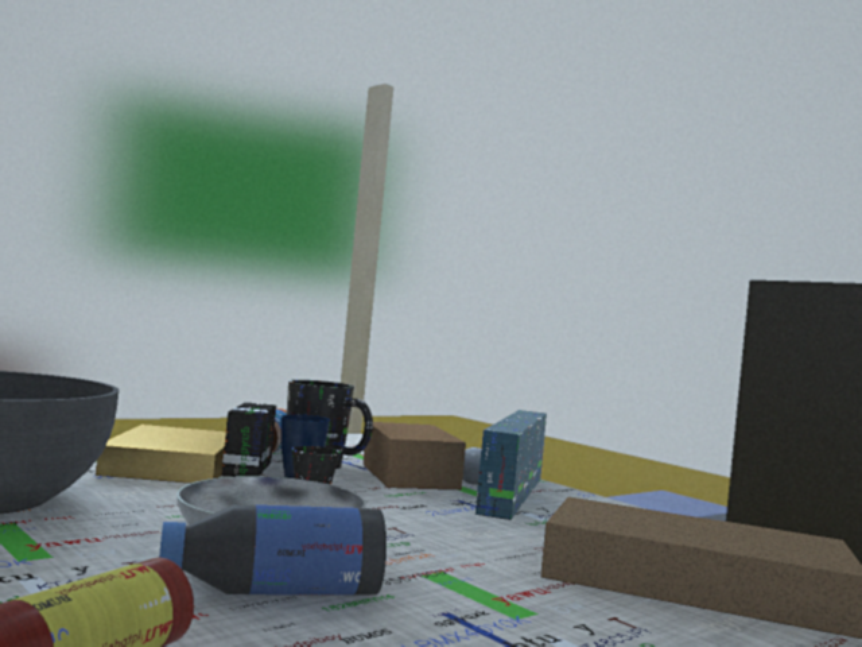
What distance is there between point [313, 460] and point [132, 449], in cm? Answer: 17.0
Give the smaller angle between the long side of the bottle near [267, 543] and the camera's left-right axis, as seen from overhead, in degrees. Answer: 15
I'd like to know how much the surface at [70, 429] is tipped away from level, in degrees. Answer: 85
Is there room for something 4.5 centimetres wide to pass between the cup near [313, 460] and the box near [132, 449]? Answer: yep
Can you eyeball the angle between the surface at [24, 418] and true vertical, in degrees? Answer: 2
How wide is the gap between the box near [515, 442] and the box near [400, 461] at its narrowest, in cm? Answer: 3.4
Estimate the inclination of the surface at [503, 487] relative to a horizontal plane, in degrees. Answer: 90
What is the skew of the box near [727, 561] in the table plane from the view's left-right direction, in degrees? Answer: 18
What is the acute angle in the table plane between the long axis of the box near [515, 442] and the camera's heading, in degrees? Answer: 15
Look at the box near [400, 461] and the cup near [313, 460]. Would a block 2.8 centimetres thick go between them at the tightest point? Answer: yep
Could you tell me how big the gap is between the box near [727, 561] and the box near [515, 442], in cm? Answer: 7.4
